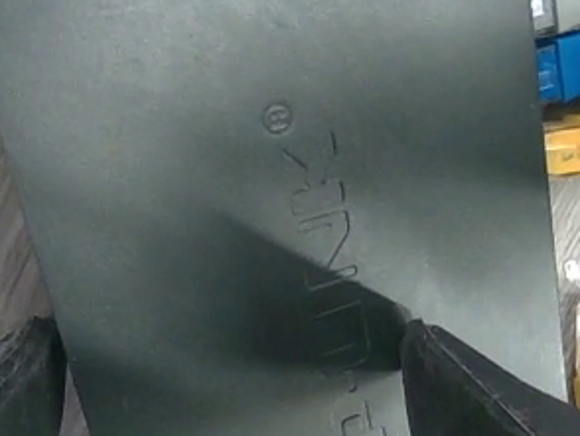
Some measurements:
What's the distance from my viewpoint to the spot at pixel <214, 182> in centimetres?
roughly 13 centimetres
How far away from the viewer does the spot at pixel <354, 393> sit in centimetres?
roughly 15 centimetres
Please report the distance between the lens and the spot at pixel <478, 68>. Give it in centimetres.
roughly 15 centimetres
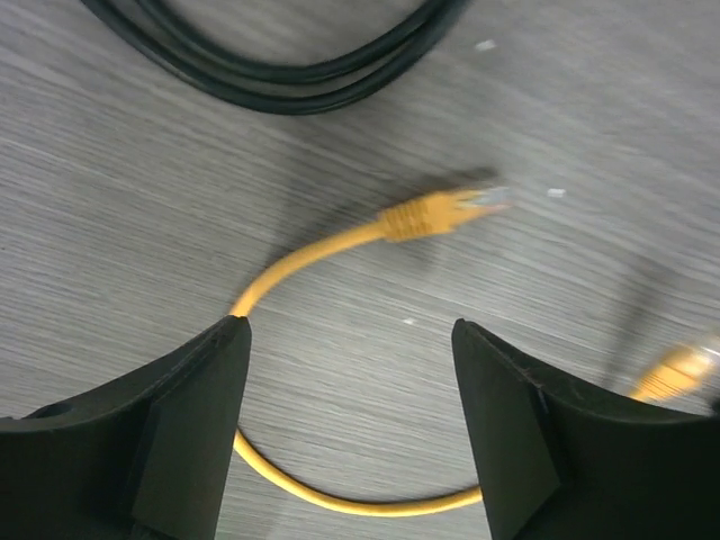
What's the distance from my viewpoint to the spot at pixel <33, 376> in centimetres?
roughly 19 centimetres
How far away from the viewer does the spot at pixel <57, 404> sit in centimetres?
roughly 8 centimetres
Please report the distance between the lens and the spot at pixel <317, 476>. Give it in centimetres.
roughly 23 centimetres
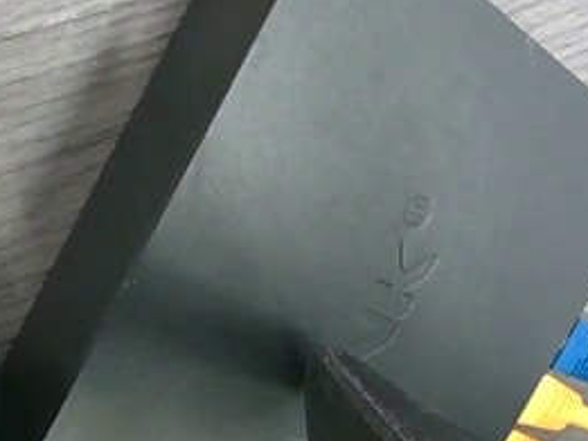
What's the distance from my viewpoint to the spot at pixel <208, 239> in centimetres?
roughly 13 centimetres
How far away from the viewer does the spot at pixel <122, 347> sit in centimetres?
roughly 13 centimetres
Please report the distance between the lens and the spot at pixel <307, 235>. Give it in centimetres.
roughly 14 centimetres
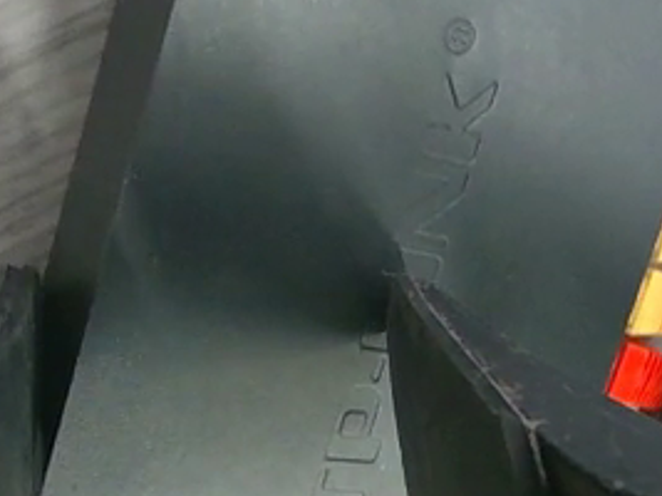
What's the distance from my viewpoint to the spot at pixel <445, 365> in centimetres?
roughly 11 centimetres
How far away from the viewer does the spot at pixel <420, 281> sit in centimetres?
roughly 14 centimetres
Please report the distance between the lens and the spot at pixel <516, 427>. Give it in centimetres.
roughly 9 centimetres
